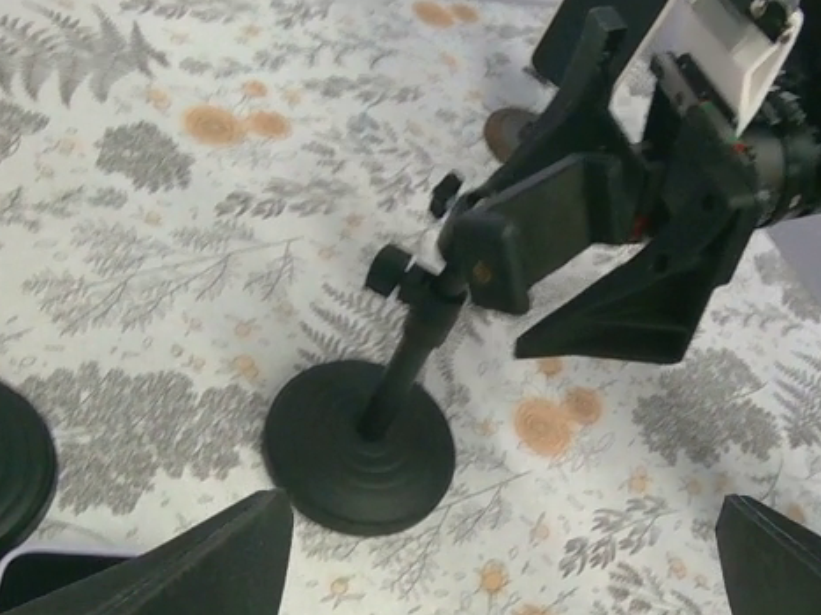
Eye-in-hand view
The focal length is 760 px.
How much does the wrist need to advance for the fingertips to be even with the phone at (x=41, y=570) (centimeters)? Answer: 8 centimeters
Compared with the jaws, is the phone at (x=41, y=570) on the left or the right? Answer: left
